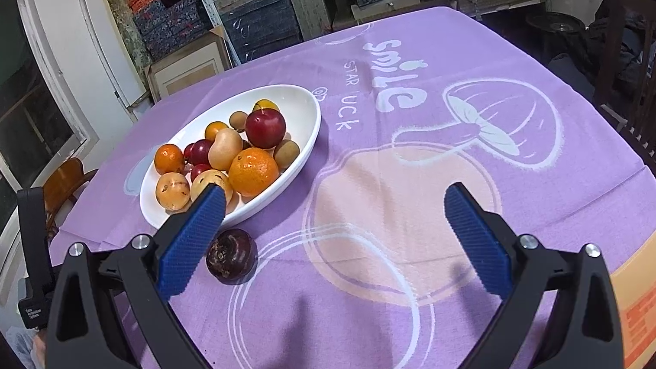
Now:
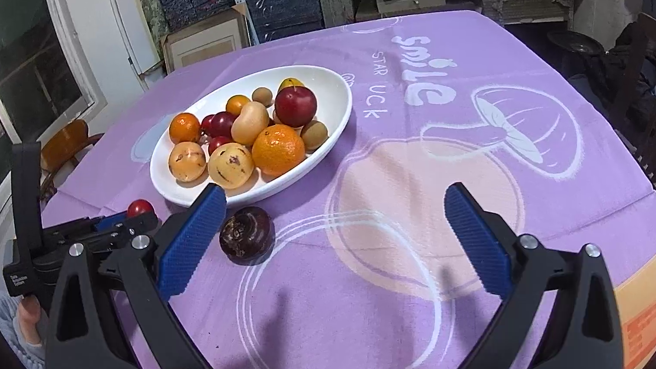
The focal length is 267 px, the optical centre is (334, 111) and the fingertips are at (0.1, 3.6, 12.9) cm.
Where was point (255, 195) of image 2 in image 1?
[234, 218]
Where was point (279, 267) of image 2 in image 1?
[263, 285]
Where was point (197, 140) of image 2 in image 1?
[181, 169]
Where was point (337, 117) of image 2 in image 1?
[307, 134]
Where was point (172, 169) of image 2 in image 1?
[159, 200]
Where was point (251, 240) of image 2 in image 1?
[233, 260]
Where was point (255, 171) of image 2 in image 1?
[235, 194]
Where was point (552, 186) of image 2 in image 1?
[530, 177]
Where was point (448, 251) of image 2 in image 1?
[423, 257]
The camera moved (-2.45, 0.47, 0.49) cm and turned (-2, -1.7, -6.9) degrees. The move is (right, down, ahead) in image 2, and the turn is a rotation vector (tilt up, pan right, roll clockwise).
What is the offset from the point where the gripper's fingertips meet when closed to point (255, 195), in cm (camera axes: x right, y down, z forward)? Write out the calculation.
In image 1: (234, 218)
Lens distortion: too large to triangulate
Depth by eye ≈ 19.3 cm
Right of the camera ≈ -6.1 cm
Down from the camera ≈ 6.5 cm
Offset = (right, down, depth) − fingertips = (-6.1, 6.5, 19.3) − (0.1, 3.6, 12.9) = (-6.2, 2.9, 6.4) cm
Between the fingers? no
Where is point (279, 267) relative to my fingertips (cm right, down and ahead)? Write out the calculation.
In image 1: (263, 285)
Lens distortion: too large to triangulate
Depth by eye ≈ 17.1 cm
Right of the camera ≈ -4.1 cm
Down from the camera ≈ 11.6 cm
Offset = (right, down, depth) − fingertips = (-4.1, 11.6, 17.1) − (0.1, 3.6, 12.9) = (-4.2, 8.0, 4.2) cm
Between the fingers? no
